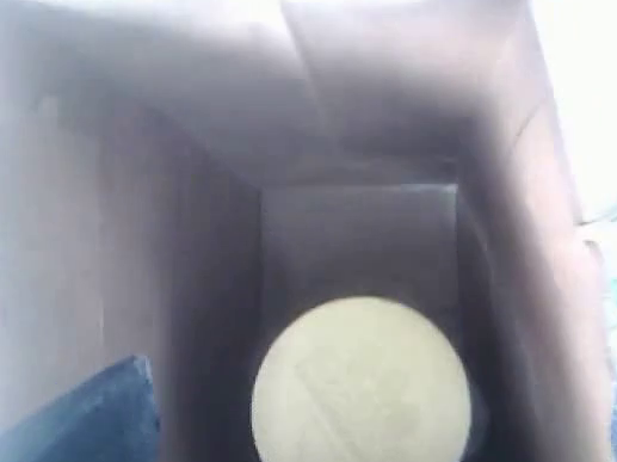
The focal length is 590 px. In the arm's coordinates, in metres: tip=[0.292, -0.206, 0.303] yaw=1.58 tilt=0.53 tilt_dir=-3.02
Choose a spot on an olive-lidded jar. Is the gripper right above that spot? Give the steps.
Olive-lidded jar: pixel (359, 407)
Spot straight below the gripper: (404, 369)
Gap right in the picture ≈ -0.019 m
Gap up in the picture ≈ -0.016 m
Picture right, in the arm's axes = (cos(yaw), sin(yaw)) = (cos(1.58), sin(1.58)) = (-0.009, 1.000)
Picture up, in the arm's axes = (-sin(yaw), cos(yaw)) = (-1.000, -0.009)
Move = gap right * picture right + gap up * picture up = -0.019 * (-0.009, 1.000) + (-0.016) * (-1.000, -0.009) = (0.016, -0.019) m
Target = tip + move = (0.292, -0.206) + (0.016, -0.019) = (0.308, -0.225) m
Length of the move = sqrt(0.016^2 + (-0.019)^2) = 0.025 m
Lined up (within 0.02 m)? 0.025 >= 0.02, so no
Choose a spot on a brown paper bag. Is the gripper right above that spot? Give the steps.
Brown paper bag: pixel (155, 222)
Spot straight below the gripper: (404, 369)
Gap right in the picture ≈ -0.106 m
Gap up in the picture ≈ 0.062 m
Picture right, in the arm's axes = (cos(yaw), sin(yaw)) = (cos(1.58), sin(1.58)) = (-0.009, 1.000)
Picture up, in the arm's axes = (-sin(yaw), cos(yaw)) = (-1.000, -0.009)
Move = gap right * picture right + gap up * picture up = -0.106 * (-0.009, 1.000) + 0.062 * (-1.000, -0.009) = (-0.061, -0.107) m
Target = tip + move = (0.292, -0.206) + (-0.061, -0.107) = (0.231, -0.313) m
Length of the move = sqrt((-0.061)^2 + (-0.107)^2) = 0.123 m
Lined up (within 0.02 m)? 0.123 >= 0.02, so no
